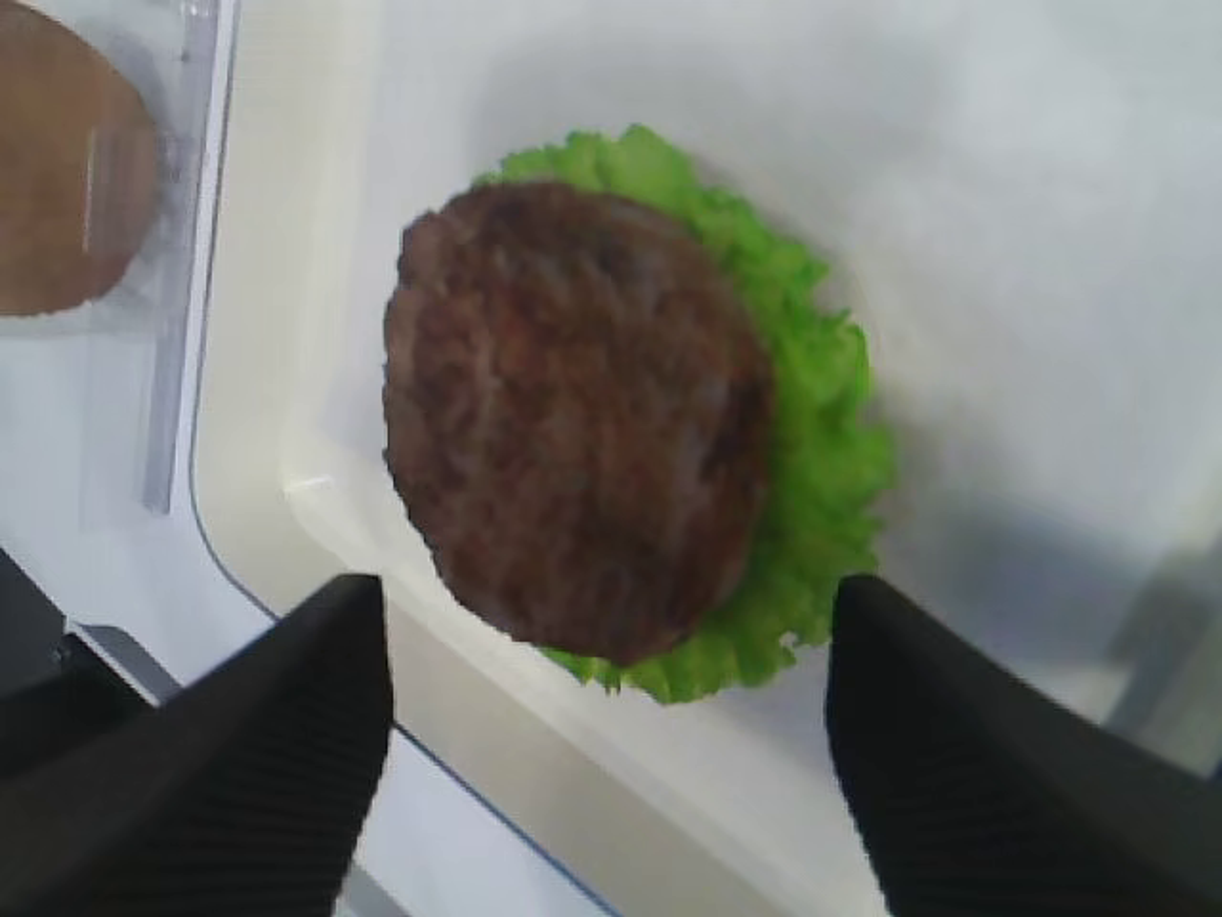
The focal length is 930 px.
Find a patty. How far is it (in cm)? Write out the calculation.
Position in the image: (579, 396)
Opposite edges: (555, 647), (593, 194)
Apparent size = sqrt((593 - 555)**2 + (647 - 194)**2) = 455 px
Physical size ~ 8.6 cm
Distance = focal length * physical size / apparent size = 930 * 8.6 / 455 = 17.6 cm
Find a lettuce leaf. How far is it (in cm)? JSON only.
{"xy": [833, 459], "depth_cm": 15.8}
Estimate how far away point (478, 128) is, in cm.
22.0
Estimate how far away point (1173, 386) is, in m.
0.147
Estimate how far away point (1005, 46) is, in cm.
15.2
